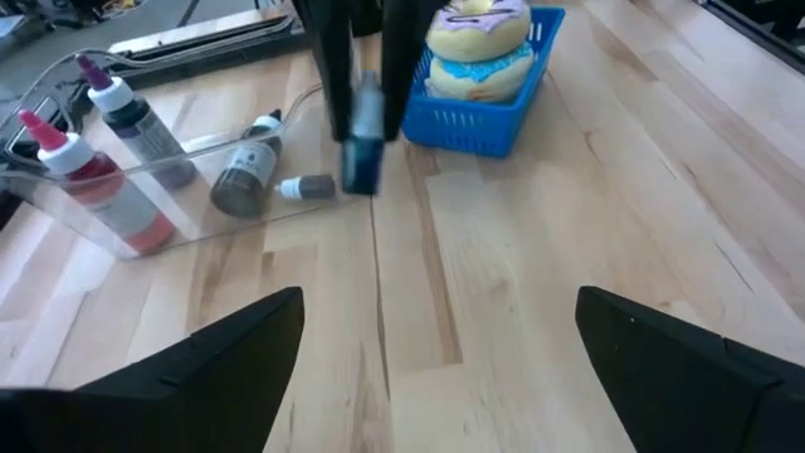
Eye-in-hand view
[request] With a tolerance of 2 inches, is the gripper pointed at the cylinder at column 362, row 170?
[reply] Yes.
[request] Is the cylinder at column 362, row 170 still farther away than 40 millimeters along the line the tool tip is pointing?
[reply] Yes.
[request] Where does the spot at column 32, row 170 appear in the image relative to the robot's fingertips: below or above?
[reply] Above.
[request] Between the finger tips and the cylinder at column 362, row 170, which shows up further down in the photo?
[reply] The finger tips.
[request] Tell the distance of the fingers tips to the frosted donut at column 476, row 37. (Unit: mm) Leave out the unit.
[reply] 241
